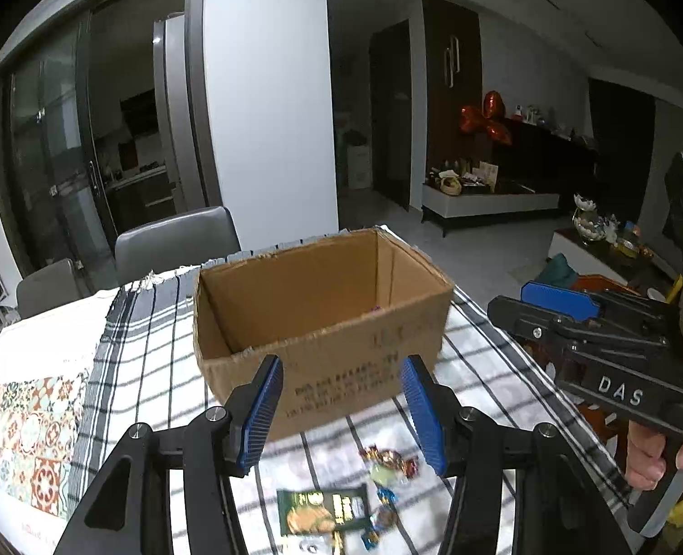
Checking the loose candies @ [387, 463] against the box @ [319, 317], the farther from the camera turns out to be the box.
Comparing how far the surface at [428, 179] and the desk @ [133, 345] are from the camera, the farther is the surface at [428, 179].
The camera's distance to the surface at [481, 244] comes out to 2.2 m.
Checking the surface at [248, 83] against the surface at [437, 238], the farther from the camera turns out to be the surface at [437, 238].
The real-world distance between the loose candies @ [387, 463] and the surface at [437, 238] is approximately 2.3 m.
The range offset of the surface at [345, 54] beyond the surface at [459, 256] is 0.7 m.
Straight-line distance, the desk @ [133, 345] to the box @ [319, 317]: 0.4 m.
